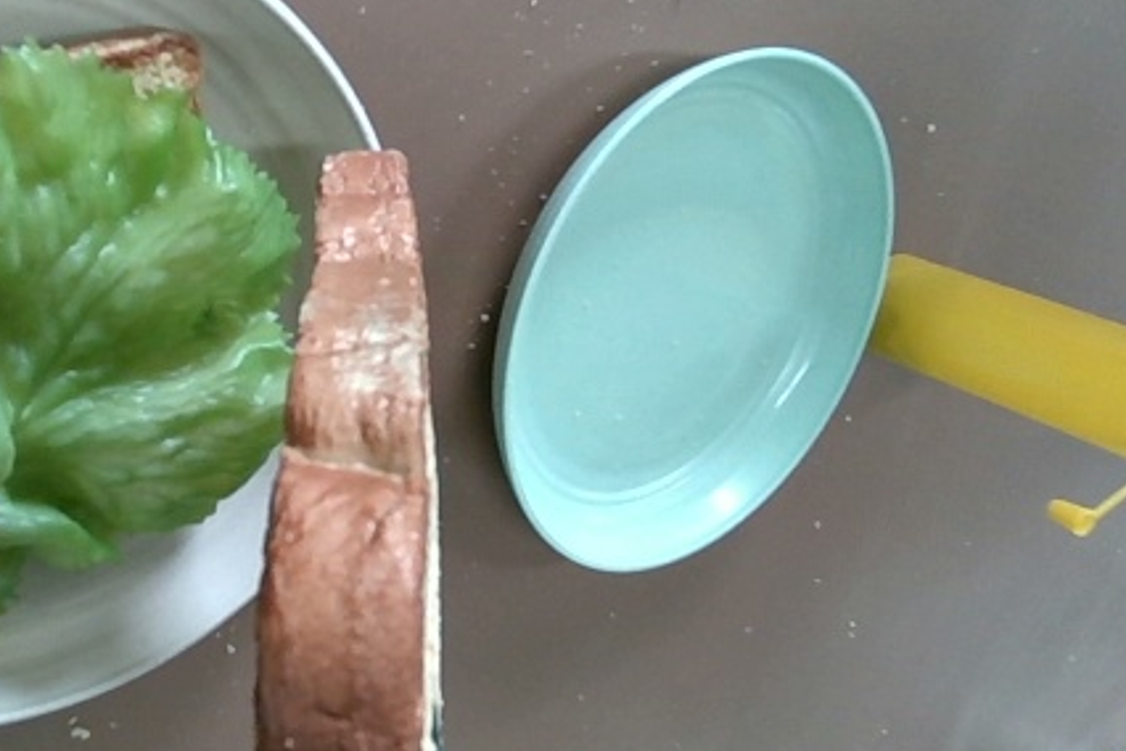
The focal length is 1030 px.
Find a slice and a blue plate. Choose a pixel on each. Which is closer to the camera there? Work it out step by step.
Slice: at (350, 606), depth: about 9.9 cm
Blue plate: at (701, 271), depth: about 39.2 cm
Compare the depths: 9.9 < 39.2
Answer: slice
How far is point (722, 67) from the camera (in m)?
0.327
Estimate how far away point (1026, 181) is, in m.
0.518
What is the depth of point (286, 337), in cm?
24.8
